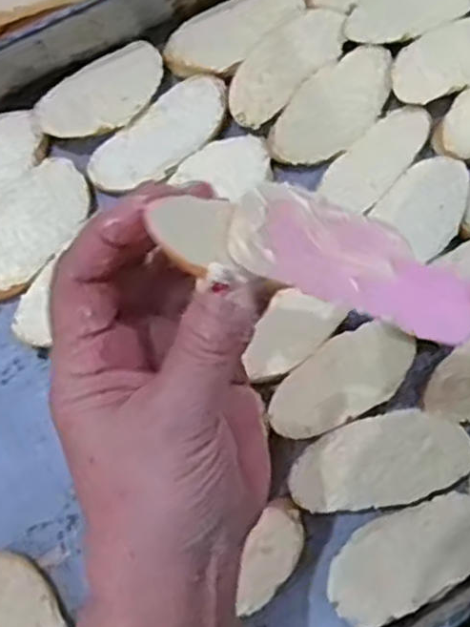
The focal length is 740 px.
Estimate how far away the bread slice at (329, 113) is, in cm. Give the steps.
Edge pixels: (278, 162), (389, 51)
Physical span ~ 9.3 cm
Span in pixels = sqrt((389 - 278)**2 + (162 - 51)**2) = 157 px
Distance from the camera = focal length * physical span / span in pixels = 740 * 9.3 / 157 = 43.8 cm
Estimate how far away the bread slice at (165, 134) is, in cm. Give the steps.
Edge pixels: (95, 187), (224, 83)
Physical span ~ 9.7 cm
Span in pixels = sqrt((224 - 95)**2 + (187 - 83)**2) = 166 px
Distance from the camera = focal length * physical span / span in pixels = 740 * 9.7 / 166 = 43.2 cm
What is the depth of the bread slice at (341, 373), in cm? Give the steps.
Edge pixels: (269, 423), (415, 341)
Physical span ~ 8.7 cm
Span in pixels = sqrt((415 - 269)**2 + (423 - 341)**2) = 167 px
Distance from the camera = focal length * physical span / span in pixels = 740 * 8.7 / 167 = 38.6 cm
